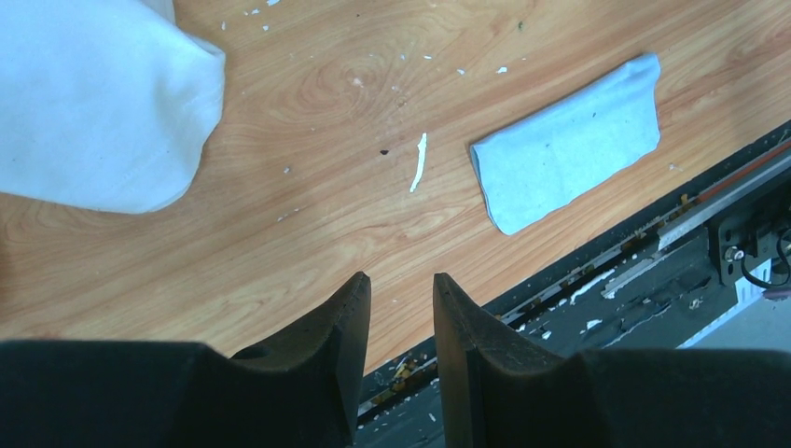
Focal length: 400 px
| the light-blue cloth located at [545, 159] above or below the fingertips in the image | above |
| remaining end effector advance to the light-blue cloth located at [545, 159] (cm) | 11.8 |
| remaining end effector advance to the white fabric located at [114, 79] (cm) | 5.0 |
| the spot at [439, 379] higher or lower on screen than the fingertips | lower |
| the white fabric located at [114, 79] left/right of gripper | left |
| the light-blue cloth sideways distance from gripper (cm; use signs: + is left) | -8.9 |
